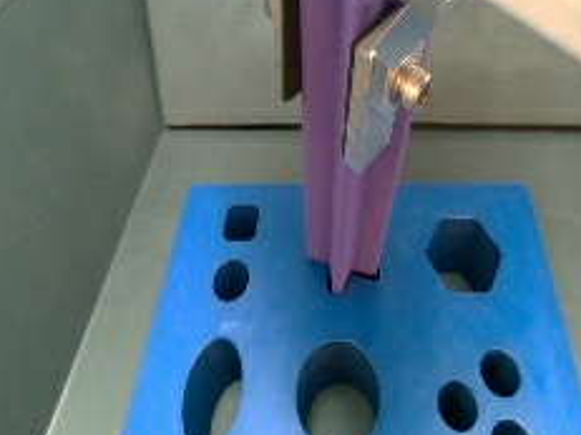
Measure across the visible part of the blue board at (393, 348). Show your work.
Physical span ≈ 22.6 cm
Edge pixels: (147, 348), (569, 348)
Span in pixels = 569 - 147 = 422 px
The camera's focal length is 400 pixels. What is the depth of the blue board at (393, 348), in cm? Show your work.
Distance from the camera = focal length * physical span / span in pixels = 400 * 22.6 / 422 = 21.4 cm
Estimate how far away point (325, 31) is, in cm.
13.7
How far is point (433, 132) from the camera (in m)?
0.354
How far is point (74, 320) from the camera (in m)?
0.282
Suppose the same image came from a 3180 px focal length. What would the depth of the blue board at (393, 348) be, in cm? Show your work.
Distance from the camera = focal length * physical span / span in pixels = 3180 * 22.6 / 422 = 170.3 cm
